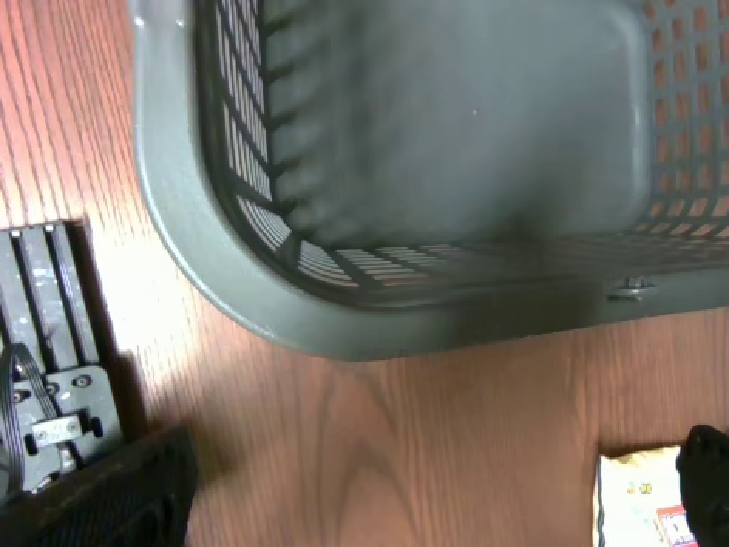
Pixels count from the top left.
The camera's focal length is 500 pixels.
In a straight line, how far is the grey basket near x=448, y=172 from the fingertips in inches? Tell me briefly.
Something like 14.1 inches.

